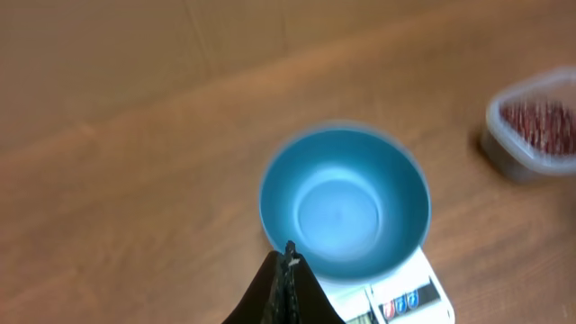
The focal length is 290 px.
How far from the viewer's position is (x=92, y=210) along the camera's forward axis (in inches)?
16.46

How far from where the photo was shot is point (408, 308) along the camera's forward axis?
0.31 meters

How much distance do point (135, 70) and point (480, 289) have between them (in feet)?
1.85

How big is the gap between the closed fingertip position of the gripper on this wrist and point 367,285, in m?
0.26

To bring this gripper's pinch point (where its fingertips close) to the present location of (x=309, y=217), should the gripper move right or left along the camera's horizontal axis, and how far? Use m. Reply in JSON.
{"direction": "right", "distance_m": 0.025}

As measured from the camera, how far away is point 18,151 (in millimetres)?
482

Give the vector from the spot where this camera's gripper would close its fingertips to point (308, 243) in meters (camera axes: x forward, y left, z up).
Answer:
(0.240, -0.023, -0.058)

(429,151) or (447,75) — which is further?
(447,75)

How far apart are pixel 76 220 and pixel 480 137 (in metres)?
0.60

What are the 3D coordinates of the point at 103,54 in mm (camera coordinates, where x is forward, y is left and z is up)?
(426, 274, 160)

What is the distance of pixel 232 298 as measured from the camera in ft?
1.14

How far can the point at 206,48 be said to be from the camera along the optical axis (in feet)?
1.57

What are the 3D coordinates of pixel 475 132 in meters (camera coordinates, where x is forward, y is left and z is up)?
(0.432, -0.278, 0.045)

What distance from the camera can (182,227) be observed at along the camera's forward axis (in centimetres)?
39.5

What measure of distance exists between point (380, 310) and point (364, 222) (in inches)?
3.73

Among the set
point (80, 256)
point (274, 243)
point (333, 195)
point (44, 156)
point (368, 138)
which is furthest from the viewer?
point (44, 156)

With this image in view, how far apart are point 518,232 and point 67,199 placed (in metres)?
0.62

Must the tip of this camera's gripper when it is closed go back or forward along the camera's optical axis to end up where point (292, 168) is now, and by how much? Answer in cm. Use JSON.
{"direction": "forward", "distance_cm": 24.4}

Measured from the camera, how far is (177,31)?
0.44 m

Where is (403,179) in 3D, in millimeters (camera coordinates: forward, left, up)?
(318, -125, -18)

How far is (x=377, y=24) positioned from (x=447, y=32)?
13.0 cm

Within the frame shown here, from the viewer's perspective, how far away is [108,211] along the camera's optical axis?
1.359ft

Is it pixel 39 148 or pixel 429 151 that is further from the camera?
pixel 39 148

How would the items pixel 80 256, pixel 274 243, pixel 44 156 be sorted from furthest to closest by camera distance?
1. pixel 44 156
2. pixel 80 256
3. pixel 274 243

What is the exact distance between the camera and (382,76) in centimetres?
50.1

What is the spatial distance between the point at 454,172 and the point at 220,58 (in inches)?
16.21

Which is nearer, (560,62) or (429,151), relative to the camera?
(429,151)
